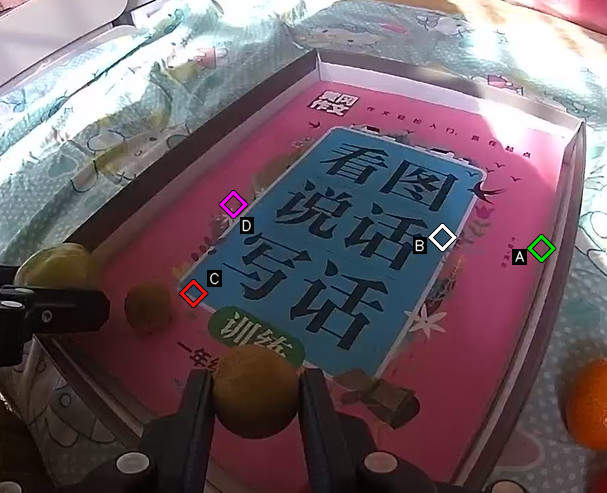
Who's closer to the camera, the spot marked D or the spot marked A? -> spot marked A
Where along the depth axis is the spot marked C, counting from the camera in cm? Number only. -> 20.8
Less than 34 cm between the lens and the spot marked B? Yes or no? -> Yes.
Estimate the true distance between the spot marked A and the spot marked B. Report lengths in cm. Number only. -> 5.7
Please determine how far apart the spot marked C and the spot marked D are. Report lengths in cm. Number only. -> 6.5
